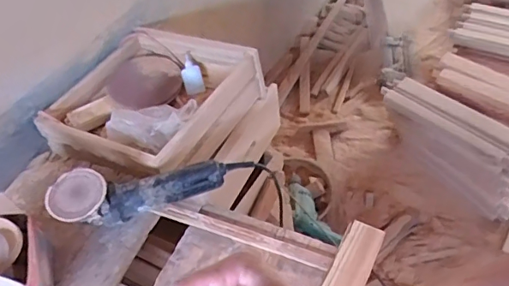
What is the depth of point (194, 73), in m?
1.121
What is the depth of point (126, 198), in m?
0.800
